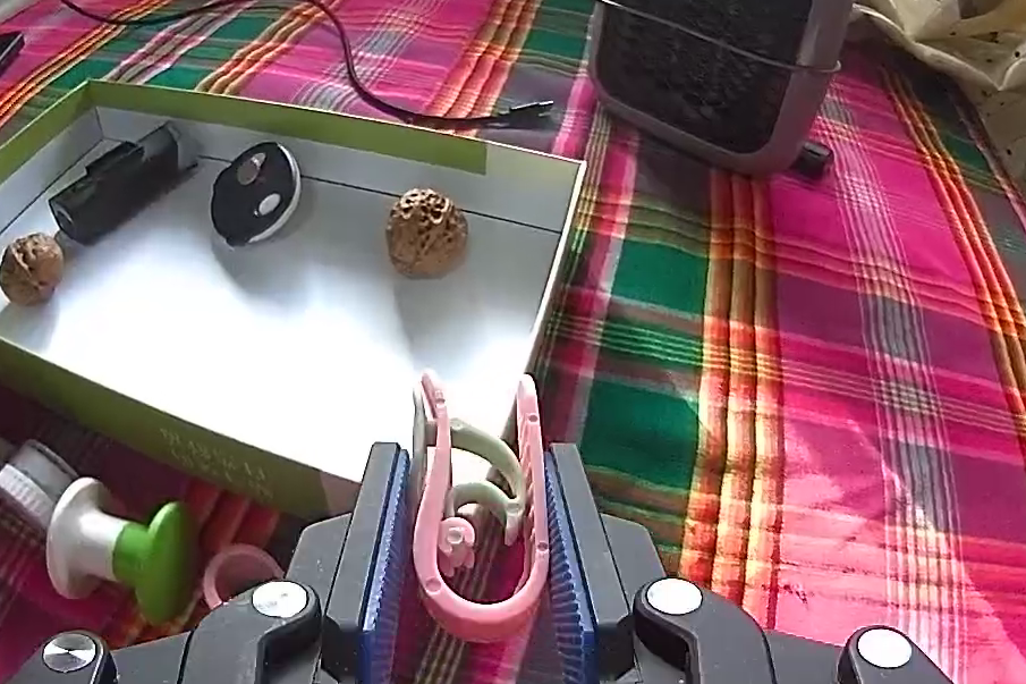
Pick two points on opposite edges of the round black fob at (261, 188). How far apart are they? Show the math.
Real span ≈ 4.2 cm
Edges: (217, 233), (294, 156)
Span in the image = sqrt((294 - 217)^2 + (233 - 156)^2) = 109 px
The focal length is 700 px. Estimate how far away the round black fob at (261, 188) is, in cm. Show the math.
Depth = focal length * real span / span in the image = 700 * 4.2 / 109 = 27.0 cm
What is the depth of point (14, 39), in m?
0.39
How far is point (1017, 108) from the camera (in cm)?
52.7
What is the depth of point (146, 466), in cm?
19.4
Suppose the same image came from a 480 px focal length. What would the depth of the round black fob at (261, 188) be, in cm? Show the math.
Depth = focal length * real span / span in the image = 480 * 4.2 / 109 = 18.5 cm
